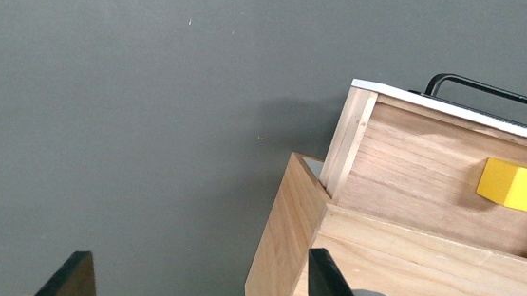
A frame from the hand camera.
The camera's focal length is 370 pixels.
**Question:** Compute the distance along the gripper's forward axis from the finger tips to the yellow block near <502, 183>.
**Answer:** 25.7 cm

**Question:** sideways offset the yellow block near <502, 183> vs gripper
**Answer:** right 32.9 cm

